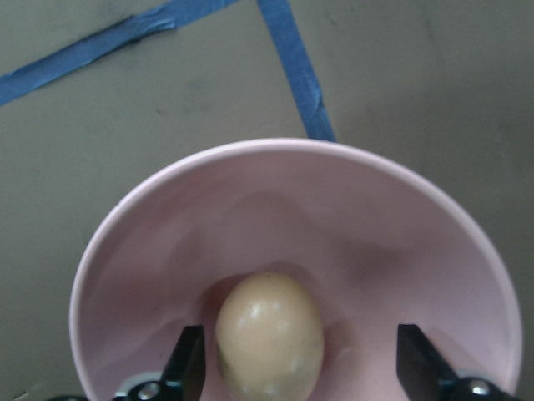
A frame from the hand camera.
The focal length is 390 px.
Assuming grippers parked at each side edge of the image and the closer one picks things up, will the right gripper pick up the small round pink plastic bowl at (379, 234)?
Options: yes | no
yes
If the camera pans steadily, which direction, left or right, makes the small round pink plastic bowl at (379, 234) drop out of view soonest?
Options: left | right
left
